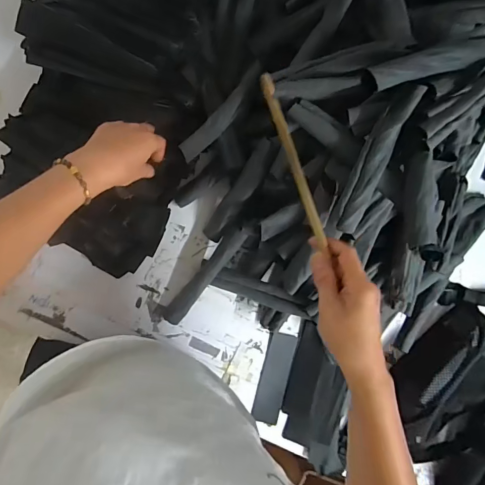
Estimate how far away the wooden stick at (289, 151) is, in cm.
40.6
